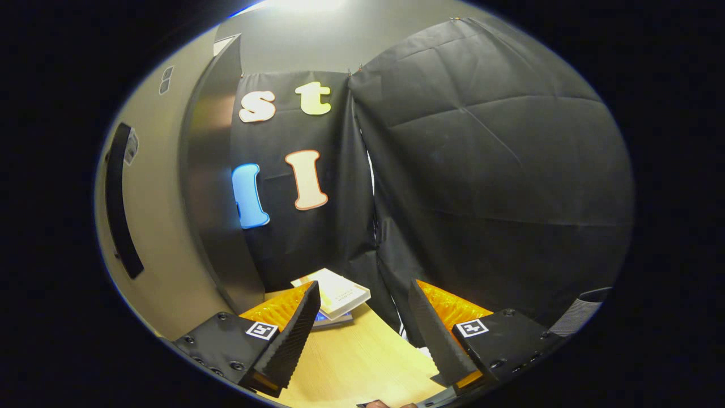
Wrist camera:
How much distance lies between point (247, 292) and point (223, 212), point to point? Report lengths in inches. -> 9.8 inches
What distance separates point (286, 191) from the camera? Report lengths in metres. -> 0.768 metres
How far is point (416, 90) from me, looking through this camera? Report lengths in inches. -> 20.3 inches
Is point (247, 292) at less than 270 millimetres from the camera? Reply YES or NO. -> NO
